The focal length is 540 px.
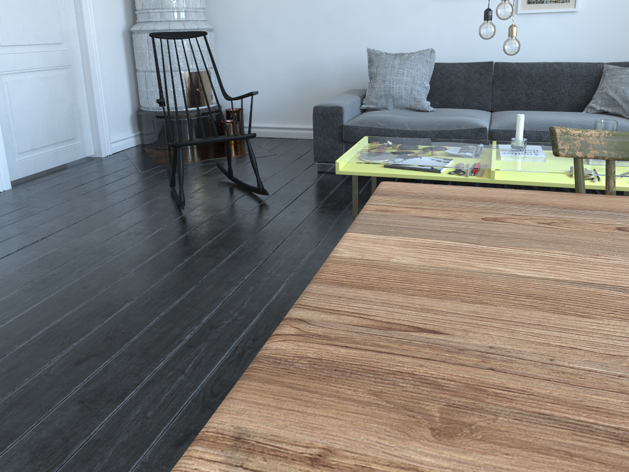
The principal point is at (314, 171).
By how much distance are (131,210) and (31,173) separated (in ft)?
4.20

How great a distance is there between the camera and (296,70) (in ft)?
16.2

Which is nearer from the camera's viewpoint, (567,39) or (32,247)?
(32,247)

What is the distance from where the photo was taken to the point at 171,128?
3.42m

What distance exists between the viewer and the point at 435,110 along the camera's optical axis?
3.96 meters

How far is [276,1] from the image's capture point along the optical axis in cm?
483

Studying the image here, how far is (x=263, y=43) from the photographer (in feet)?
16.3

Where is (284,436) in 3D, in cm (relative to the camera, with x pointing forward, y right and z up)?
(40, -2, -19)

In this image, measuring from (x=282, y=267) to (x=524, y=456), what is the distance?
79.3 inches

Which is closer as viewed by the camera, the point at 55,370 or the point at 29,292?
the point at 55,370

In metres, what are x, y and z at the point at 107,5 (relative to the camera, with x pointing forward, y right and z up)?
(4.53, -1.74, 1.39)

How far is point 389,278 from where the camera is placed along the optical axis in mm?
642

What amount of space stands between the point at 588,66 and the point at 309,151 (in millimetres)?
2188

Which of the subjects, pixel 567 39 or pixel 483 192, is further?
pixel 567 39

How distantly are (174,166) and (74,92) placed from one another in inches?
57.5

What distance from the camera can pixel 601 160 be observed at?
958cm

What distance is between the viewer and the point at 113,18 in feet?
15.1

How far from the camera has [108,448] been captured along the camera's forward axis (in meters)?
1.35

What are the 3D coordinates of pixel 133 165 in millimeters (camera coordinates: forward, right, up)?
(4234, -1416, 46)

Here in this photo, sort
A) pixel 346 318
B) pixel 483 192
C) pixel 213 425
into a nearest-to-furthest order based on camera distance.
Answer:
pixel 213 425
pixel 346 318
pixel 483 192

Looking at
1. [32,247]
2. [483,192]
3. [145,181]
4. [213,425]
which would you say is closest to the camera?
[213,425]

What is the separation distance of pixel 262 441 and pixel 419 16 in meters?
4.45

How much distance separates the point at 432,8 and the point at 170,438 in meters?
3.90
